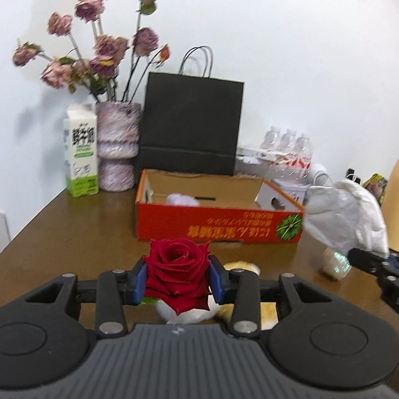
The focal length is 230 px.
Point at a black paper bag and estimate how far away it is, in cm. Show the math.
Pixel: (190, 122)
Edges: (139, 125), (238, 136)
Apparent size = √((238 - 139)² + (136 - 125)²) = 100 px
Actual size ≈ 25.3 cm
Distance from the camera = focal length × actual size / apparent size = 230 × 25.3 / 100 = 58.2 cm
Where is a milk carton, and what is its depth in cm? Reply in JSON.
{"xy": [81, 153], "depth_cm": 51.0}
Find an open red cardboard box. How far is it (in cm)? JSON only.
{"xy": [217, 214], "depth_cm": 37.3}
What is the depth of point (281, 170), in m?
0.675
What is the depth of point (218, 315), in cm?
23.0
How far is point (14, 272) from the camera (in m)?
0.256
